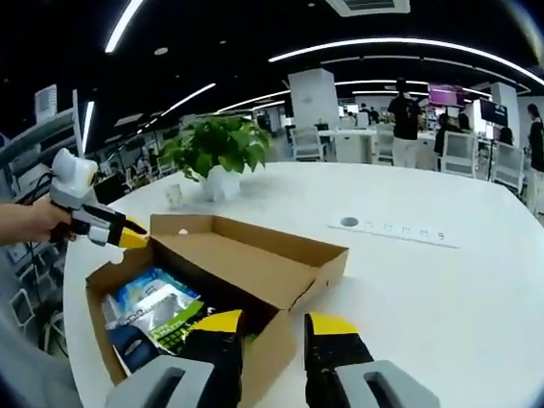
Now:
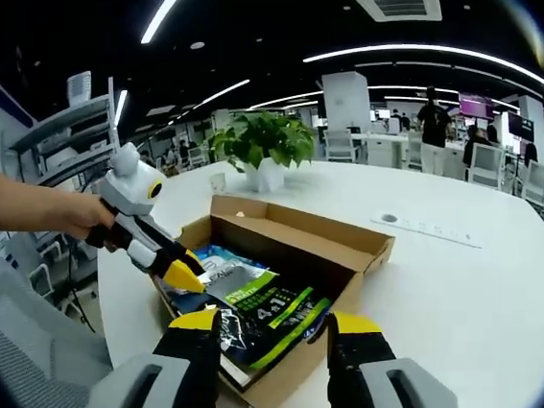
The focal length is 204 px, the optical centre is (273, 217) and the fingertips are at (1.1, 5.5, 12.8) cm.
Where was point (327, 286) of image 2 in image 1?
[256, 318]
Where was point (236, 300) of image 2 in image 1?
[159, 335]
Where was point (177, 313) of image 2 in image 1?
[112, 347]
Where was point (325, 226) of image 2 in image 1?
[272, 239]
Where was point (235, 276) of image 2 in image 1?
[165, 305]
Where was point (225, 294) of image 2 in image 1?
[152, 328]
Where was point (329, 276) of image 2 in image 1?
[255, 310]
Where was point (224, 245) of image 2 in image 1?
[165, 267]
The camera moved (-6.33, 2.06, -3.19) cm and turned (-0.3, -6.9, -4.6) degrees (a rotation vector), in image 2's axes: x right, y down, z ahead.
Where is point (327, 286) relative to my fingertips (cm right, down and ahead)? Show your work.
Match in image 1: (256, 318)
Lens distortion: too large to triangulate
Estimated depth ≈ 21.3 cm
Right of the camera ≈ 6.1 cm
Down from the camera ≈ 7.7 cm
From the fingertips = (right, down, depth) − fingertips = (6.1, 7.7, 21.3) − (1.1, 5.5, 12.8) = (5.0, 2.2, 8.5) cm
Between the fingers? no
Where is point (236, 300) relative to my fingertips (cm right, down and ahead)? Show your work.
Match in image 1: (159, 335)
Lens distortion: too large to triangulate
Estimated depth ≈ 20.2 cm
Right of the camera ≈ -3.9 cm
Down from the camera ≈ 8.8 cm
From the fingertips = (right, down, depth) − fingertips = (-3.9, 8.8, 20.2) − (1.1, 5.5, 12.8) = (-5.0, 3.3, 7.4) cm
Between the fingers? no
